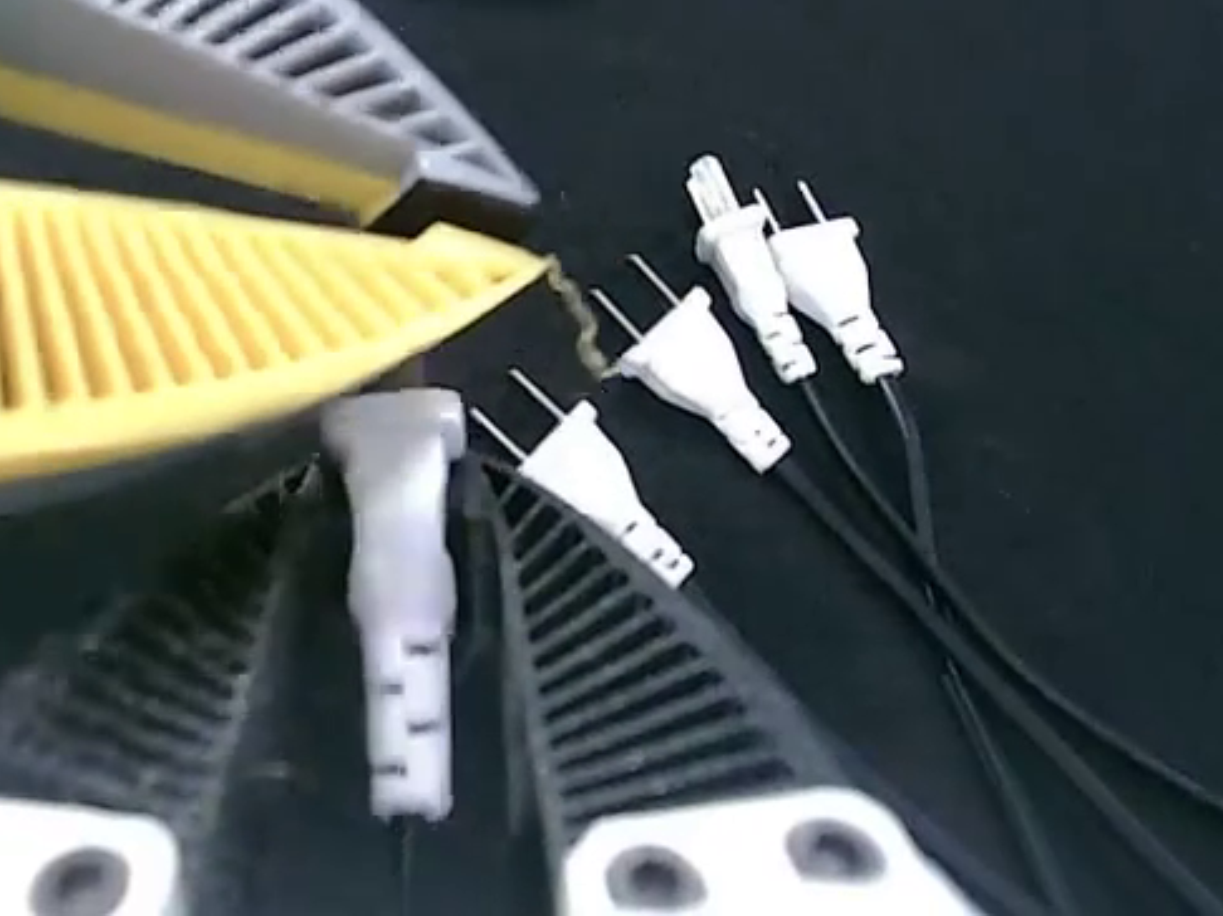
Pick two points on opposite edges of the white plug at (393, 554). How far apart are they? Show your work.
Real span ≈ 4.4 cm
Opposite edges: (393, 393), (393, 816)
Span in pixels = 816 - 393 = 423 px
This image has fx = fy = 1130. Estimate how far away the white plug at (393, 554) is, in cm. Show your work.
Distance from the camera = focal length · real span / span in pixels = 1130 · 4.4 / 423 = 11.8 cm
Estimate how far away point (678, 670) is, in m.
0.09
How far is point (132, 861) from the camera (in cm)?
7.3
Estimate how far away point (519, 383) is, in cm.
23.3
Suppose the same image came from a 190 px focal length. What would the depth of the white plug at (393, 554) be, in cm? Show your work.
Distance from the camera = focal length · real span / span in pixels = 190 · 4.4 / 423 = 2.0 cm
